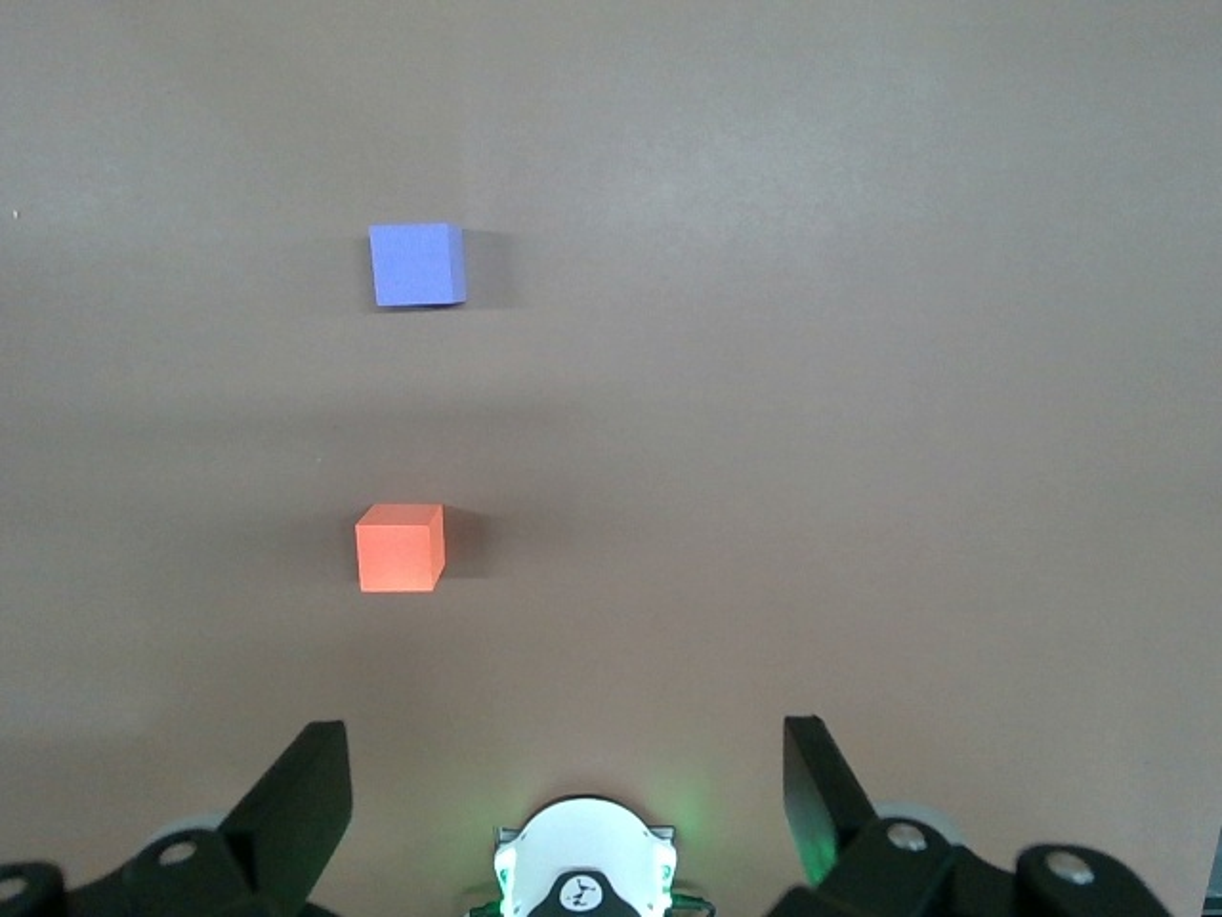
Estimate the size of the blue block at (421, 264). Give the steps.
Actual size ≈ 7.0 cm
Opposite edges: (372, 267), (463, 263)
Size in pixels = √((463 - 372)² + (267 - 263)²) = 91 px
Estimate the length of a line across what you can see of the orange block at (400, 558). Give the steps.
Actual size ≈ 7.6 cm
Opposite edges: (400, 505), (400, 591)
Size in pixels = 591 - 505 = 86 px
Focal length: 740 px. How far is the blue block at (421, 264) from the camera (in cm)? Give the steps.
Depth = focal length · actual size / size in pixels = 740 · 7.0 / 91 = 56.9 cm
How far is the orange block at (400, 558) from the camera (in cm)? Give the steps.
Depth = focal length · actual size / size in pixels = 740 · 7.6 / 86 = 65.4 cm
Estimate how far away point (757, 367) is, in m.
0.647
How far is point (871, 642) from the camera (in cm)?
71.6
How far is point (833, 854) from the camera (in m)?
0.115
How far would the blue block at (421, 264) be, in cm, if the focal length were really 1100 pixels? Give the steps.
Depth = focal length · actual size / size in pixels = 1100 · 7.0 / 91 = 84.6 cm
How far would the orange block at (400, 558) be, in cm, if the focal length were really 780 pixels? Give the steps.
Depth = focal length · actual size / size in pixels = 780 · 7.6 / 86 = 68.9 cm
